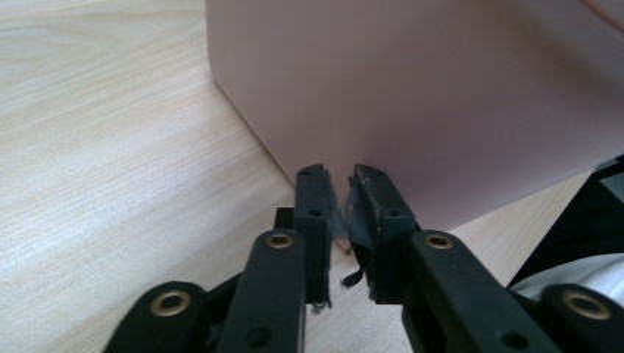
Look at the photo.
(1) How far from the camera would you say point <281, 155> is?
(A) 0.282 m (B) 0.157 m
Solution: (B)
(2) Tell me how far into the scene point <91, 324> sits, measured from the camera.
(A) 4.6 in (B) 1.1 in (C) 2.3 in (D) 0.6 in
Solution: (A)
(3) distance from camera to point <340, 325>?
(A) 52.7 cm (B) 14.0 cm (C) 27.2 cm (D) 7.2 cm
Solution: (B)
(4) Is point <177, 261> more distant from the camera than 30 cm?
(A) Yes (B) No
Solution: (B)
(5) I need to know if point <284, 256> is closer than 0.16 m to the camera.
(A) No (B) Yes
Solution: (B)
